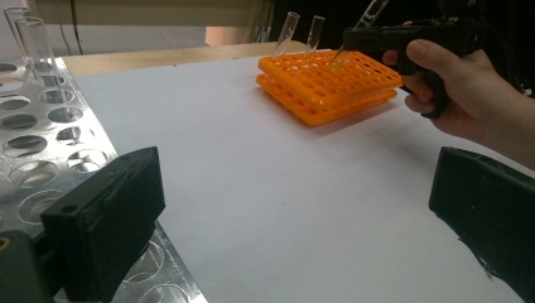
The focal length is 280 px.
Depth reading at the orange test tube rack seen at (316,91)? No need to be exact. 35 cm.
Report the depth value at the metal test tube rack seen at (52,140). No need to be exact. 16 cm.
